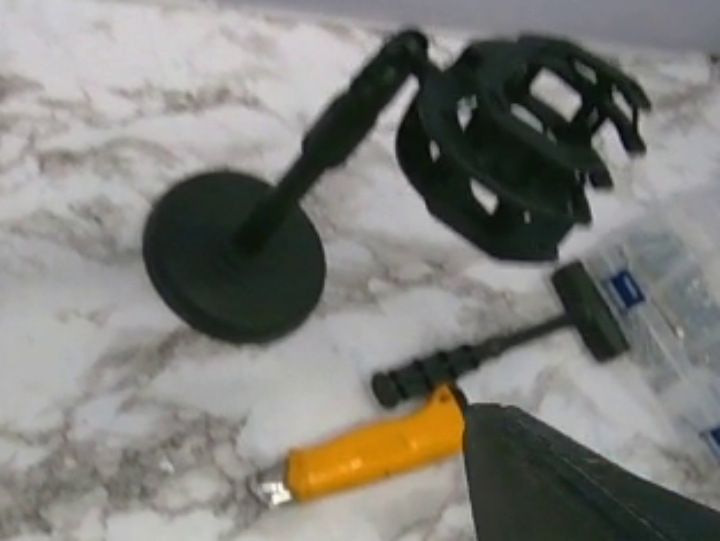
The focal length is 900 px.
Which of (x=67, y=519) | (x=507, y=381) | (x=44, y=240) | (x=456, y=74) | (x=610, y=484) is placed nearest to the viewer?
(x=610, y=484)

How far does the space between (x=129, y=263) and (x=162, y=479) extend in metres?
0.121

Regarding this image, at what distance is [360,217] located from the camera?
58.7 cm

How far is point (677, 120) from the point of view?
836 millimetres

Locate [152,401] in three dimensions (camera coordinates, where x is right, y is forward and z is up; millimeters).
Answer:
(-106, 452, -67)

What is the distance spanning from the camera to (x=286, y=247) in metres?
0.523

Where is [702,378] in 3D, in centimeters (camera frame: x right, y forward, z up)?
(24.2, 67.0, -7.8)

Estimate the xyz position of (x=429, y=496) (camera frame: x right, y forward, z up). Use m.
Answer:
(0.038, 0.512, -0.128)

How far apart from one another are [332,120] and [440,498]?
0.229 metres

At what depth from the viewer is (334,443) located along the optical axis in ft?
1.570

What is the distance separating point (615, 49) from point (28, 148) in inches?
22.02

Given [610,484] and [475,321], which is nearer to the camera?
[610,484]

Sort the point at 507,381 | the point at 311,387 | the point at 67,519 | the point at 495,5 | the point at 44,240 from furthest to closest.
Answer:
the point at 495,5 > the point at 507,381 > the point at 311,387 > the point at 44,240 > the point at 67,519

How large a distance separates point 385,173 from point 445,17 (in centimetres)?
17.9

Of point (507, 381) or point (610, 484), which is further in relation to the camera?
point (507, 381)

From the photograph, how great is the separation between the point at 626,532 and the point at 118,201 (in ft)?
1.449

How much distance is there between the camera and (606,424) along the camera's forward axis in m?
0.611

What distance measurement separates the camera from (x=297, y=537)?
0.457 metres

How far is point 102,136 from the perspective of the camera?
0.514m

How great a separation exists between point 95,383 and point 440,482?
0.675 feet

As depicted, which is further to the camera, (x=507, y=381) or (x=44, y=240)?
(x=507, y=381)

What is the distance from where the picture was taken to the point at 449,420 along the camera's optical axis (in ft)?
1.689

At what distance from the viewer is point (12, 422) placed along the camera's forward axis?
0.409 meters
